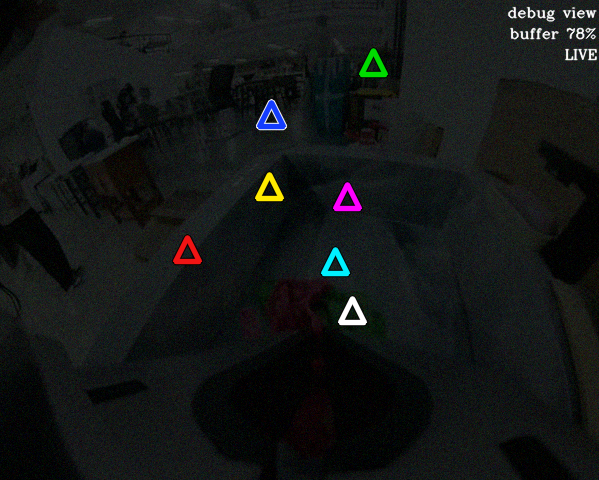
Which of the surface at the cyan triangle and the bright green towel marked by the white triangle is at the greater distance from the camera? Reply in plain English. Of the surface at the cyan triangle and the bright green towel marked by the white triangle, the one with the larger depth is the surface at the cyan triangle.
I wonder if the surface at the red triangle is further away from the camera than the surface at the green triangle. no
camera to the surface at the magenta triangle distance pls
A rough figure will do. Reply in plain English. The surface at the magenta triangle sits 37 centimeters from the camera.
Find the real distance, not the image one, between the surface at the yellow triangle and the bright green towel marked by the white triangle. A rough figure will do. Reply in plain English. The surface at the yellow triangle and the bright green towel marked by the white triangle are 23 centimeters apart.
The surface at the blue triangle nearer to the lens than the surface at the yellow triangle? no
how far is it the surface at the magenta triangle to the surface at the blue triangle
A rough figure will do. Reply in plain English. The distance of the surface at the magenta triangle from the surface at the blue triangle is about 386 centimeters.
